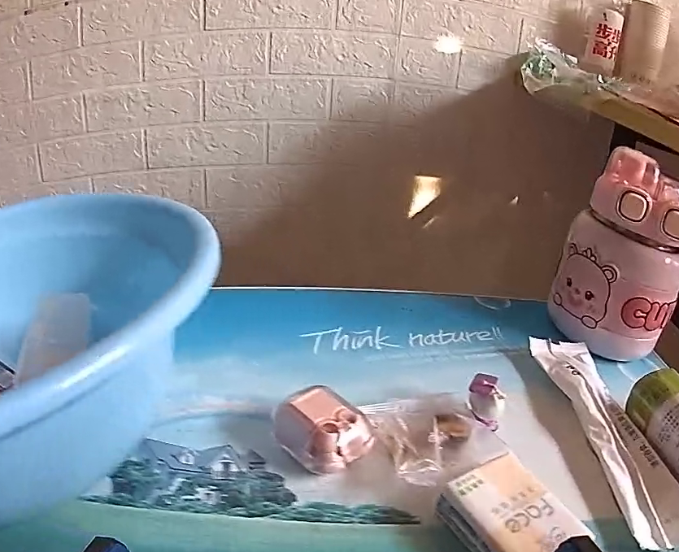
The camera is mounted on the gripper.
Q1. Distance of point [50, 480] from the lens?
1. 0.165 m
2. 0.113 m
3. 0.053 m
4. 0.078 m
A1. 1

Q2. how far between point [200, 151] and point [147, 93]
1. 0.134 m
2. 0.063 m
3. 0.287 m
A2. 1

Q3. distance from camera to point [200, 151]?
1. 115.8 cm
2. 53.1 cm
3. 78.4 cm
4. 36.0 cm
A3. 3

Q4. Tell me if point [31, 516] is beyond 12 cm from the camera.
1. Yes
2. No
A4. 1

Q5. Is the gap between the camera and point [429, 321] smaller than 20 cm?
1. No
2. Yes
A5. 1

